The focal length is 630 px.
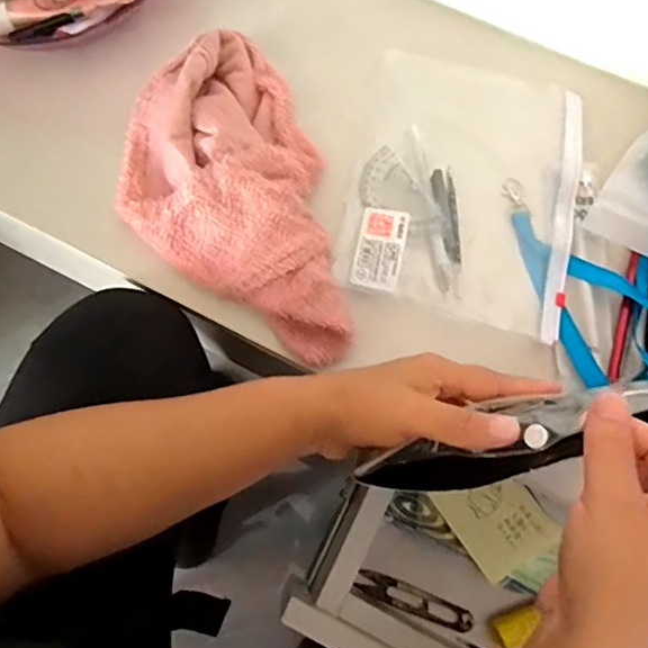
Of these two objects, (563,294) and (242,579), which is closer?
(563,294)

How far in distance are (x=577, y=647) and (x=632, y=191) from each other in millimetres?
353

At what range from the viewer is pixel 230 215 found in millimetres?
462

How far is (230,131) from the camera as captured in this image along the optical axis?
0.47m

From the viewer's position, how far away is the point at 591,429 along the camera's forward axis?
323 mm

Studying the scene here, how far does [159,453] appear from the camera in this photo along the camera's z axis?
0.36m

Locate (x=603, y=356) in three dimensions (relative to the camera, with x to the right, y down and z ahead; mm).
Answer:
(207, 24, 481)

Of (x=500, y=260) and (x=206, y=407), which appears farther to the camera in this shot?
(x=500, y=260)

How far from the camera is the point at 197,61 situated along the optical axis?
51.5 centimetres

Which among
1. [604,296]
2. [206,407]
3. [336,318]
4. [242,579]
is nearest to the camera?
[206,407]

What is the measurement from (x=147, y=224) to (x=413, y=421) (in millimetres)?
265

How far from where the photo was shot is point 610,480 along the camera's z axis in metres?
0.30

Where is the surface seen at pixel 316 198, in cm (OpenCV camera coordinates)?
(-0.7, -11.9, 59.9)

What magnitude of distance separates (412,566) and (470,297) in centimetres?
36.5

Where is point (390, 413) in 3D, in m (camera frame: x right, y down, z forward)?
(0.037, 0.050, 0.358)

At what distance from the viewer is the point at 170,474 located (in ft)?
1.20

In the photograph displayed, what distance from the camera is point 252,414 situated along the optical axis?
367mm

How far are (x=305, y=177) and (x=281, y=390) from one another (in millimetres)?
193

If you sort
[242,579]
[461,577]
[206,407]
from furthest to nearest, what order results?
[242,579]
[461,577]
[206,407]

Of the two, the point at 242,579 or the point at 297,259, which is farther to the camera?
the point at 242,579

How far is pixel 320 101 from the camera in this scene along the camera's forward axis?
0.58 m

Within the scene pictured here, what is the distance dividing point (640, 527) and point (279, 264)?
27.6 cm
